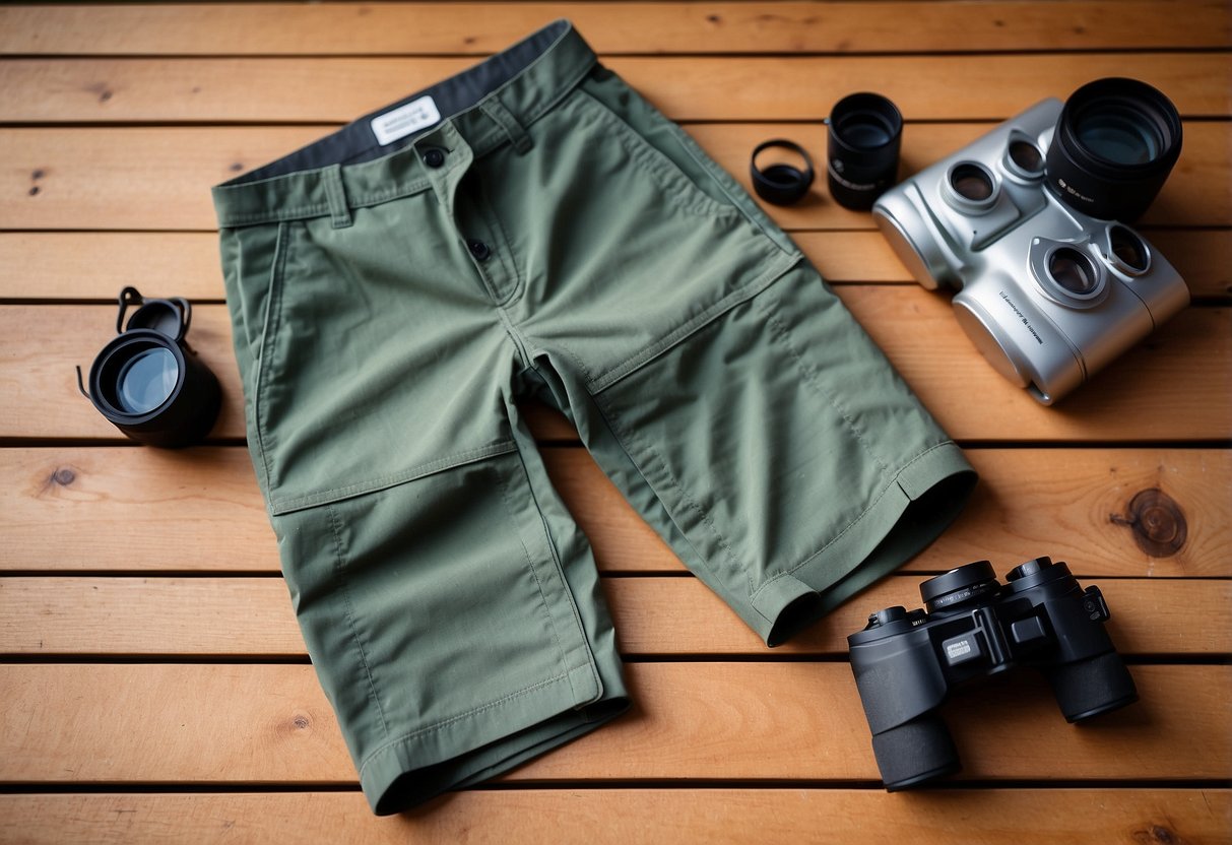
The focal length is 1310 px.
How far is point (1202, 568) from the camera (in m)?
0.811
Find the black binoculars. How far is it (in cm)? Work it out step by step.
Position in the image: (976, 652)
Edge pixels: (862, 701), (1106, 609)
Apparent size = √((1106 - 862)² + (701 - 609)²) = 261 px
Physical size ≈ 14.7 cm
Depth = focal length · physical size / apparent size = 1310 · 14.7 / 261 = 73.8 cm
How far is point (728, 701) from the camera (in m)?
0.790
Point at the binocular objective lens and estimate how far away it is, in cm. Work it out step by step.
Position in the image: (1119, 134)
Edge pixels: (1075, 121), (1162, 148)
Apparent size = √((1162 - 1075)² + (148 - 121)²) = 91 px
Physical size ≈ 5.9 cm
Depth = focal length · physical size / apparent size = 1310 · 5.9 / 91 = 84.9 cm
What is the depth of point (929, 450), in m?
0.780
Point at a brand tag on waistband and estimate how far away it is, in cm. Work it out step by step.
Position in the image: (405, 120)
Edge pixels: (372, 133), (435, 106)
Apparent size = √((435 - 372)² + (133 - 106)²) = 69 px
Physical size ≈ 4.5 cm
Depth = focal length · physical size / apparent size = 1310 · 4.5 / 69 = 85.4 cm
